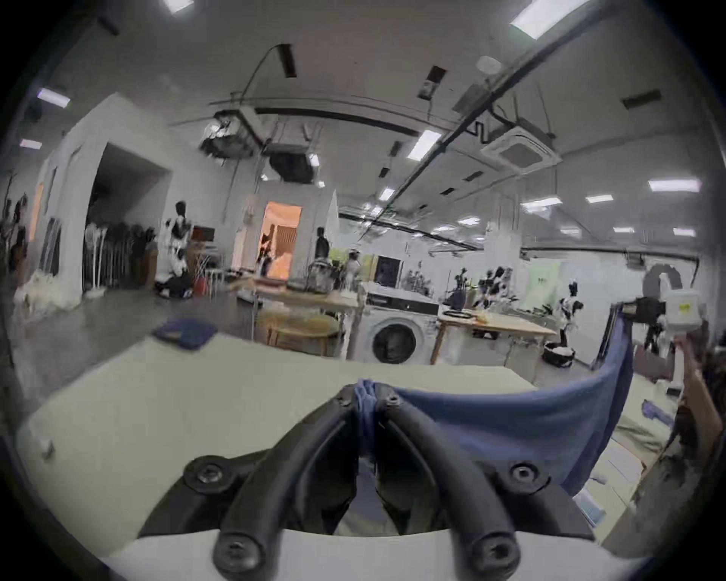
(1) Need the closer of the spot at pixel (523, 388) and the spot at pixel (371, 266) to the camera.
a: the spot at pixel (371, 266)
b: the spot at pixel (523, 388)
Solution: b
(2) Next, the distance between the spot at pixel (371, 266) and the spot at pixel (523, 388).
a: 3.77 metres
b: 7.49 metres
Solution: b
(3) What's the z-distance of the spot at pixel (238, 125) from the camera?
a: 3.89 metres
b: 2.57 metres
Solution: a
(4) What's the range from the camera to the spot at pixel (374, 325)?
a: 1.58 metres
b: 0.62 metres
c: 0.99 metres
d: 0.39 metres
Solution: a
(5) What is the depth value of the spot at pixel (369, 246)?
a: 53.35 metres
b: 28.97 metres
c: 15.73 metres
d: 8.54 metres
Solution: d
